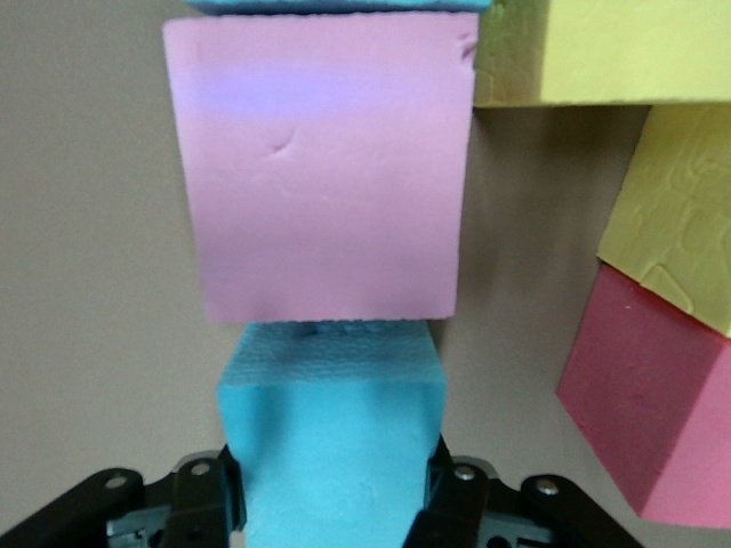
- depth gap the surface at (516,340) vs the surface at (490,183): 2 centimeters.
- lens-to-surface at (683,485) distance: 12 centimeters.
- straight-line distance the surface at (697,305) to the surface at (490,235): 6 centimeters.
